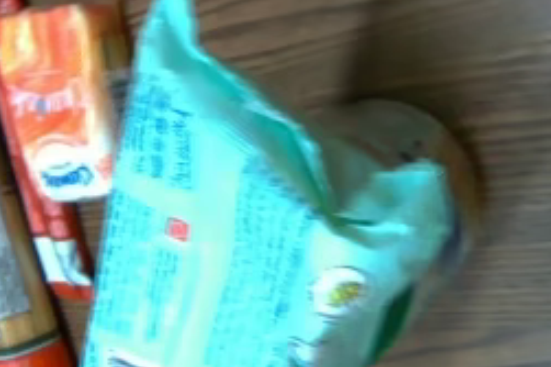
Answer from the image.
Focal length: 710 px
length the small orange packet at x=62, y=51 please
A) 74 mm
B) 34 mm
A
